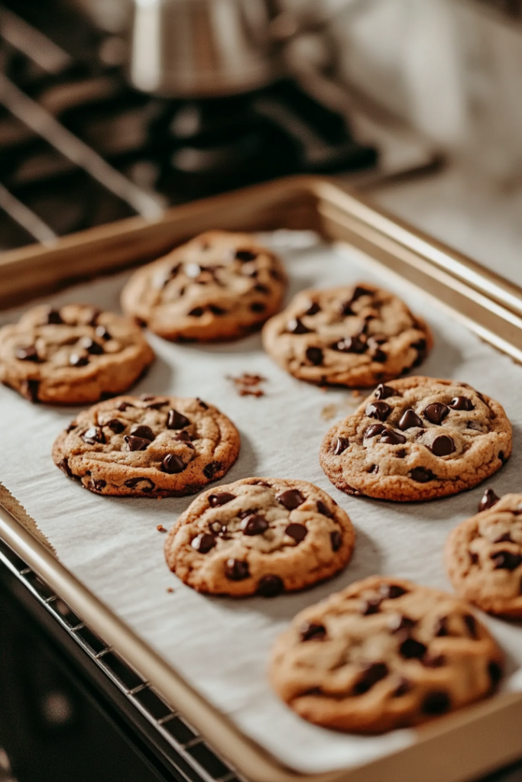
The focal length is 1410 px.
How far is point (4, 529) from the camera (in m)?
0.586
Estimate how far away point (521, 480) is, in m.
0.610
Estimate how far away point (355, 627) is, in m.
0.525
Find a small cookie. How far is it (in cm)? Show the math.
Location: (384, 657)
Endpoints: (270, 668), (497, 647)
Apparent span = √((497 − 270)² + (668 − 647)²) = 228 px
Physical span ≈ 8.3 cm
Depth = focal length × physical span ÷ apparent span = 1410 × 8.3 ÷ 228 = 51.3 cm
